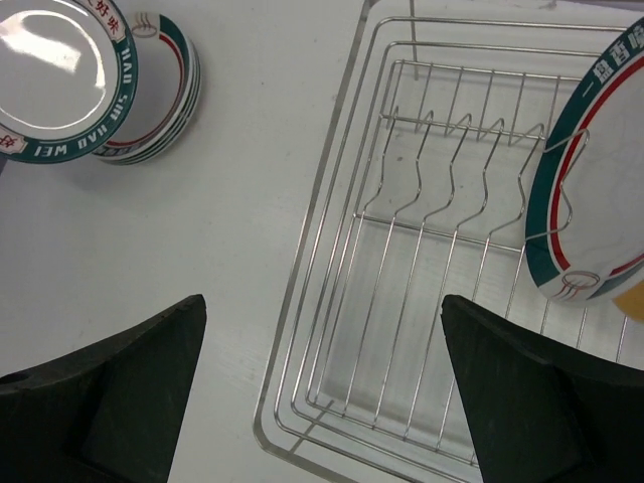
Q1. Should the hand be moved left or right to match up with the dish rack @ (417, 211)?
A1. right

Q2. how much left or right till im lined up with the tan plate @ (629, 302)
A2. 0.21 m right

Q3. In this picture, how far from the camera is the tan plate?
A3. 0.27 m

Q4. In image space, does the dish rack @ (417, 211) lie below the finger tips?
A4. no

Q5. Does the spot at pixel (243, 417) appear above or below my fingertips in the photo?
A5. below

